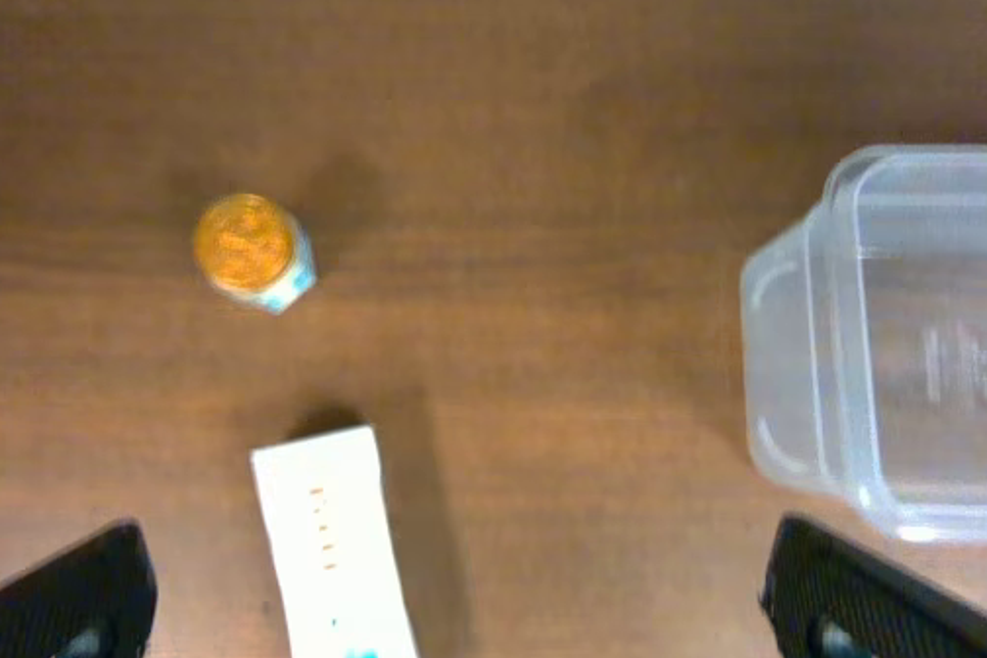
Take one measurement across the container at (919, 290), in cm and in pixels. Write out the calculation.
Physical size: about 13.2 cm
Edge pixels: (915, 147), (915, 539)
Size in the image = 539 - 147 = 392 px
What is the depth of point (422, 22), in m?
0.33
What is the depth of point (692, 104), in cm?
32.8
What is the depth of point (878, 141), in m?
0.33
